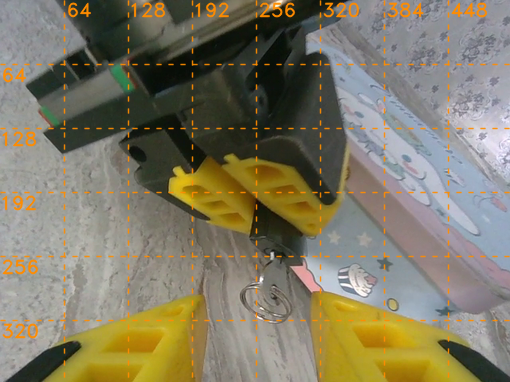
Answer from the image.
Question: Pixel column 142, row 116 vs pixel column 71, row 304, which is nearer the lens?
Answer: pixel column 142, row 116

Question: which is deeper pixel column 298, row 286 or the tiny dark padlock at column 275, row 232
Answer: pixel column 298, row 286

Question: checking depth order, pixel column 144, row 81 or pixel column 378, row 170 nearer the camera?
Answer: pixel column 144, row 81

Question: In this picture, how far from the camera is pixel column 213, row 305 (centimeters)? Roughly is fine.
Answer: 16 centimeters

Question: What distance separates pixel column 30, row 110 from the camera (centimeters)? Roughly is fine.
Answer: 18 centimeters

